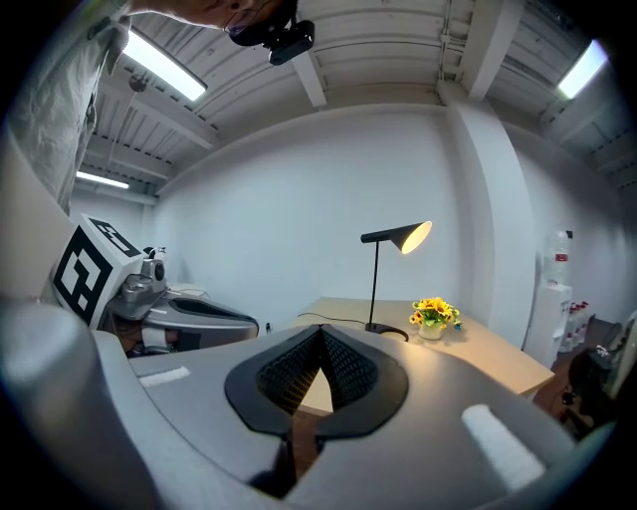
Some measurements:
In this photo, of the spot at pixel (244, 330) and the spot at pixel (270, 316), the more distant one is the spot at pixel (270, 316).
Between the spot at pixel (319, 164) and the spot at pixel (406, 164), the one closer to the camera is the spot at pixel (406, 164).
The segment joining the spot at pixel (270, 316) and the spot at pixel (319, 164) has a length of 1.553 m.
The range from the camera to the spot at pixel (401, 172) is 1.089 m.
